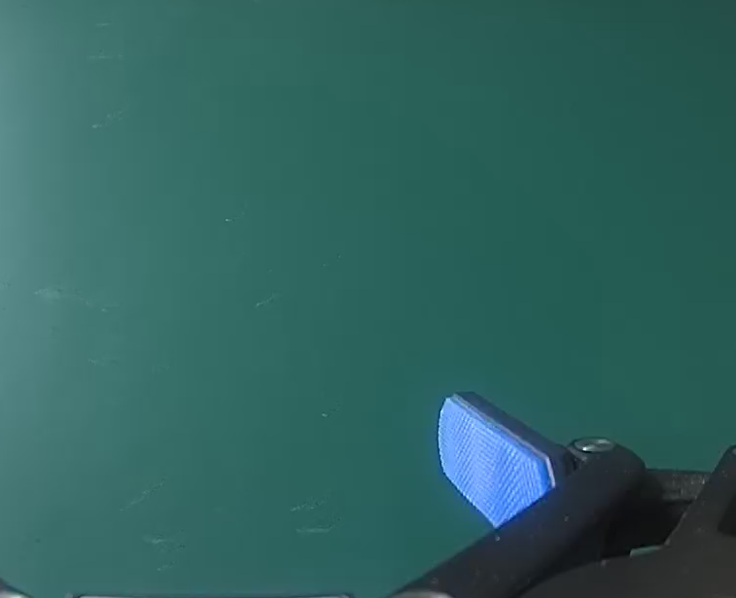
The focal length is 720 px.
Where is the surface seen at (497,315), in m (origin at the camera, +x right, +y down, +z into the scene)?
(0.041, 0.006, 0.229)

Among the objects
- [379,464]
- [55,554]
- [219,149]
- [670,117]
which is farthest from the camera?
[670,117]

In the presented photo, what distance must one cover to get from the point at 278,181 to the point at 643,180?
0.142 meters

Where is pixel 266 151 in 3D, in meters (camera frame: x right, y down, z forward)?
(-0.035, -0.052, 0.249)

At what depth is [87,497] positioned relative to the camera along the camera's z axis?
18.2 cm

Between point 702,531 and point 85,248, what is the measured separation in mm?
199

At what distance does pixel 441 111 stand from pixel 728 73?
16.4 centimetres

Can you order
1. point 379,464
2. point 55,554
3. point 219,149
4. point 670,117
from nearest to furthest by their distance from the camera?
point 55,554
point 379,464
point 219,149
point 670,117

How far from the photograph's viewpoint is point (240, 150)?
24.8 cm

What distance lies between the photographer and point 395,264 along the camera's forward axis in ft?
0.765

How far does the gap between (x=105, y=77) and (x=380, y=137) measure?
108 mm

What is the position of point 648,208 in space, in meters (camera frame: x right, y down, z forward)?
(0.109, -0.032, 0.262)

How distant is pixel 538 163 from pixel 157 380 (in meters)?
0.157

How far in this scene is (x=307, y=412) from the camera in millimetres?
205

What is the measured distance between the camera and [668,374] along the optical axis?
0.748 ft

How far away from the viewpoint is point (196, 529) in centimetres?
18.4

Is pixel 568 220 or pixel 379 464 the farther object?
pixel 568 220

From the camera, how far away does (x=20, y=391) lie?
0.193 meters

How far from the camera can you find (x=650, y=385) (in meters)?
0.225

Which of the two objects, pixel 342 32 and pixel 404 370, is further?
pixel 342 32

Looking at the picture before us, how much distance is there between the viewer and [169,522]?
0.601 feet

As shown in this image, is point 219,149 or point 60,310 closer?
point 60,310

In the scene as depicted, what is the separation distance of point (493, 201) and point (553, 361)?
6.2 cm
